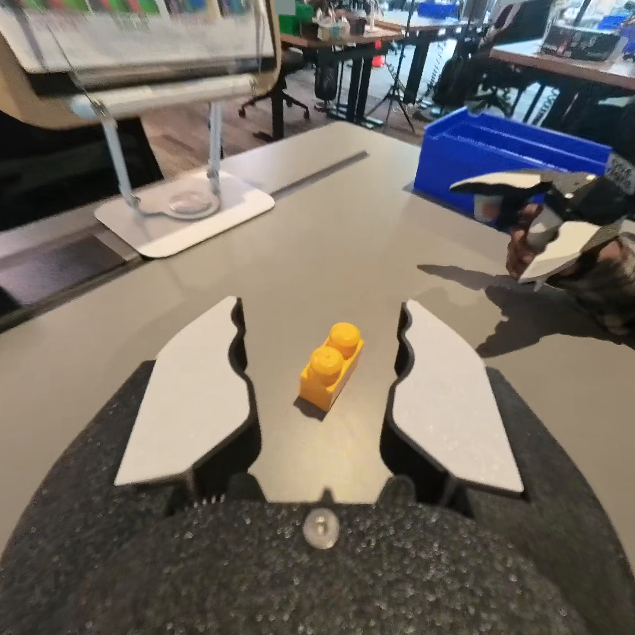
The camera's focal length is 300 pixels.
**What's the length of the vector from the surface at [121, 320] to the surface at [575, 53], in mm? Answer in JSON.**
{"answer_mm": 2070}

**Is the surface at [223, 348] less than 120 mm away from where the picture was taken? Answer in JSON.**
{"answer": true}

**What distance is the surface at [121, 320] from the camera at, in mm? Answer in JSON.**
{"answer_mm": 322}

**How far away does the surface at [92, 314] sit from the point where this was shot, in mm? Answer in JSON.**
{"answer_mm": 323}

**At what distance from the camera does the surface at [555, 202] appear, in mm? Answer in JSON.**
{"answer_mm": 310}

